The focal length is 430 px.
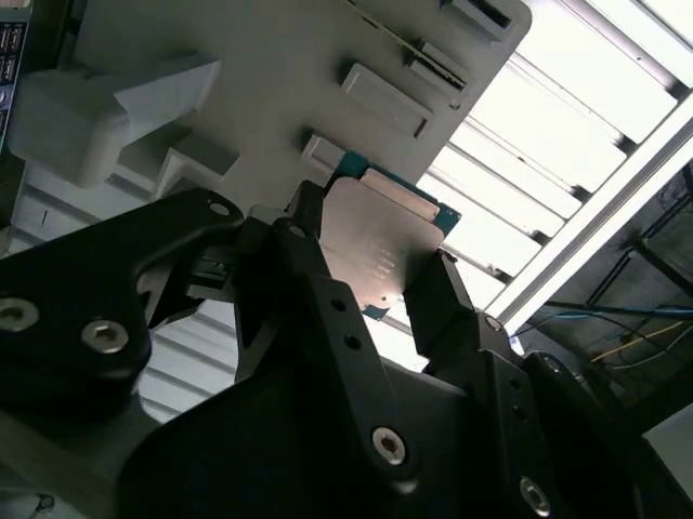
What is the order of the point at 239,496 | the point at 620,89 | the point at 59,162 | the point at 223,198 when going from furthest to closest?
the point at 620,89, the point at 59,162, the point at 223,198, the point at 239,496

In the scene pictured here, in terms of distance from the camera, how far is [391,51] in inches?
9.60

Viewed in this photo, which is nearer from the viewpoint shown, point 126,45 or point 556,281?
point 126,45

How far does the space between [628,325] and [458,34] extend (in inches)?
56.06

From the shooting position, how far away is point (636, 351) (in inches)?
55.13

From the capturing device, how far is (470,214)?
0.300 metres

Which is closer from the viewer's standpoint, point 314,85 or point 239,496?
point 239,496

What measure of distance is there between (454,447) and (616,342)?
158.2 centimetres

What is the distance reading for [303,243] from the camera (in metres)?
0.105

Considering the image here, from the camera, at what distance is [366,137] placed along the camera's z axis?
10.44 inches

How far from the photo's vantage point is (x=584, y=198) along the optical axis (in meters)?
0.294

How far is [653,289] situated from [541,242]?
1.253 metres

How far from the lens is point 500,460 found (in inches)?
2.73

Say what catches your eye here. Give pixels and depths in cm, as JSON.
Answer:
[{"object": "cpu", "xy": [381, 231], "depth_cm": 14.2}]

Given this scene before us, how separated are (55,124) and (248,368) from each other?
10.1 centimetres

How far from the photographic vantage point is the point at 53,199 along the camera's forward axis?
298mm

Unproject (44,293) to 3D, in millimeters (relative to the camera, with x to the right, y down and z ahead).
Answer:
(-44, 5, 63)

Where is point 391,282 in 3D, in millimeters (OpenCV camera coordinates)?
(16, 9, 151)
